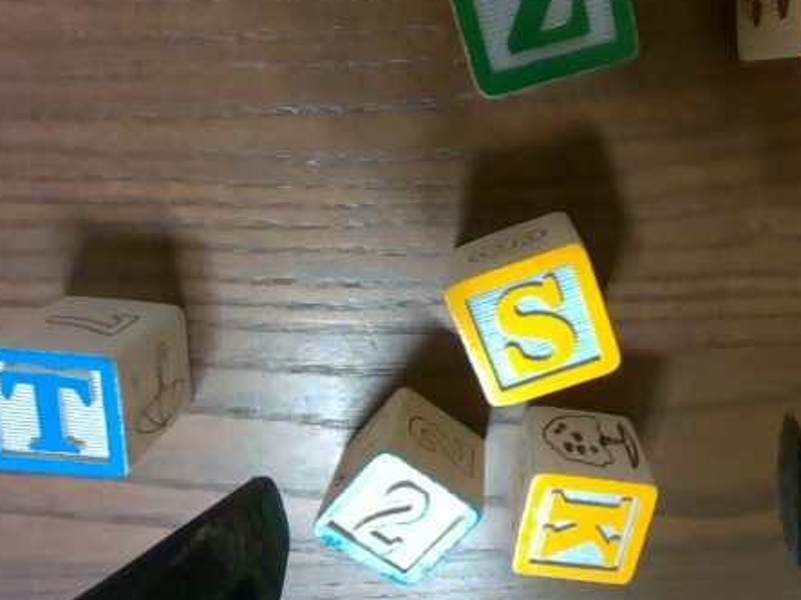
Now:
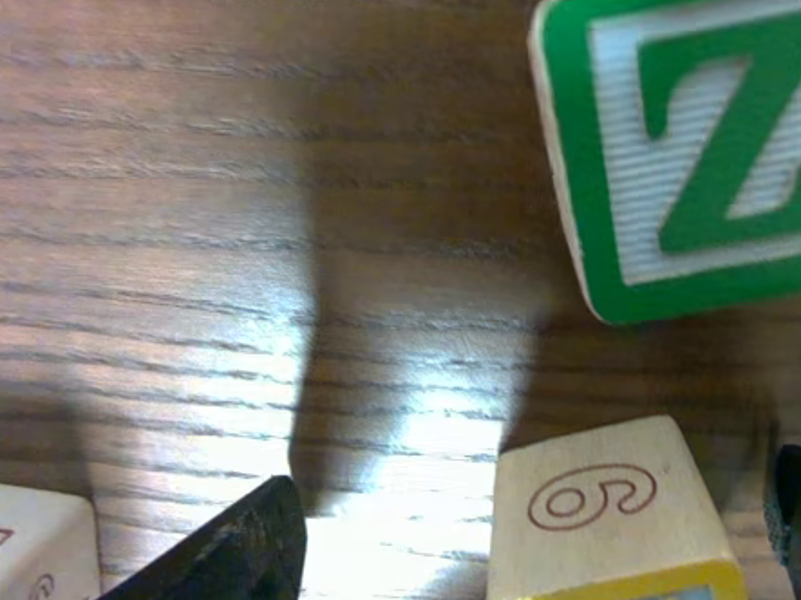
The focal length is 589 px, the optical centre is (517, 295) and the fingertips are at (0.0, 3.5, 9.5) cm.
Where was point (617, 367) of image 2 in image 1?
[526, 180]
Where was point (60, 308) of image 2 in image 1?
[163, 167]
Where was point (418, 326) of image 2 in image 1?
[396, 160]
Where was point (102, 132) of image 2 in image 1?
[190, 45]
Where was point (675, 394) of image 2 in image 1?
[568, 198]
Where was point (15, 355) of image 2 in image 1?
[133, 203]
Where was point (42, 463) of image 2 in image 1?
[150, 283]
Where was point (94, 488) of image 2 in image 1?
[186, 299]
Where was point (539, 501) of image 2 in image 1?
[476, 254]
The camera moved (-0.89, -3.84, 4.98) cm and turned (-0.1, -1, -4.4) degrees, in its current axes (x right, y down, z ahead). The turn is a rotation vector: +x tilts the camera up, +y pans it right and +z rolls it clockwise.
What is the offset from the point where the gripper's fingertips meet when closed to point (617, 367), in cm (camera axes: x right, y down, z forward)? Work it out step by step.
Match in image 1: (526, 180)
Lens distortion: small
Without the rotation = (526, 180) rotated by (0.1, 1, 4.4) degrees = (545, 180)
Parallax in y = 180 - 367 = -187 px
Pixels from centre = 180 - 295 = -115 px
Depth = (focal length · move down - pixels from centre · move ahead) / parallax = (589 · (-3.84) - (-115) · 4.98) / (-187) = (-2261.76 - (-572.7)) / (-187) = -1689.06 / (-187) = 9.0 cm
Right of the camera = (x - centre x) · depth / focal length = (617 - 517) · 9.0 / 589 = 1.5 cm
Down from the camera = (y - centre y) · depth / focal length = (367 - 295) · 9.0 / 589 = 1.1 cm
Offset = (right, down, depth) - fingertips = (1.5, 1.1, 9.0) - (0.0, 3.5, 9.5) = (1.5, -2.4, -0.5) cm
Between the fingers? no
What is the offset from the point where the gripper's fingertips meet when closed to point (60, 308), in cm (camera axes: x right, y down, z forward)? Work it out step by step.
Match in image 1: (163, 167)
Lens distortion: small
Without the rotation = (163, 167) rotated by (0.1, 1, 4.4) degrees = (187, 141)
Parallax in y = 141 - 308 = -167 px
Pixels from centre = 141 - 295 = -154 px
Depth = (focal length · move down - pixels from centre · move ahead) / parallax = (589 · (-3.84) - (-154) · 4.98) / (-167) = (-2261.76 - (-766.92)) / (-167) = -1494.84 / (-167) = 9.0 cm
Right of the camera = (x - centre x) · depth / focal length = (60 - 517) · 9.0 / 589 = -7.0 cm
Down from the camera = (y - centre y) · depth / focal length = (308 - 295) · 9.0 / 589 = 0.2 cm
Offset = (right, down, depth) - fingertips = (-7.0, 0.2, 9.0) - (0.0, 3.5, 9.5) = (-7.0, -3.3, -0.5) cm
Between the fingers? no
